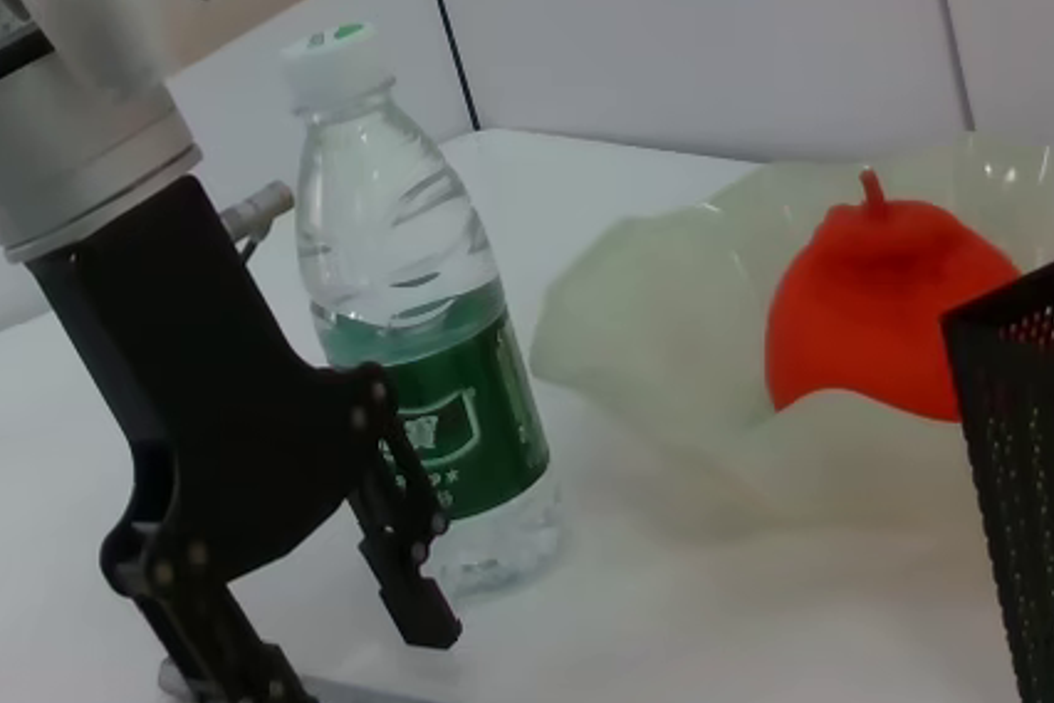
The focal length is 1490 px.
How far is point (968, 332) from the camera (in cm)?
29.7
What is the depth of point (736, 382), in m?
0.529
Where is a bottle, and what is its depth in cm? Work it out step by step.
Position in the image: (411, 335)
Edge pixels: (325, 34), (496, 588)
Size in pixels = √((496 − 325)² + (588 − 34)²) = 580 px
Real size ≈ 17.9 cm
Distance = focal length × real size / size in pixels = 1490 × 17.9 / 580 = 46.0 cm
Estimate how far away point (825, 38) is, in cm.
72.3
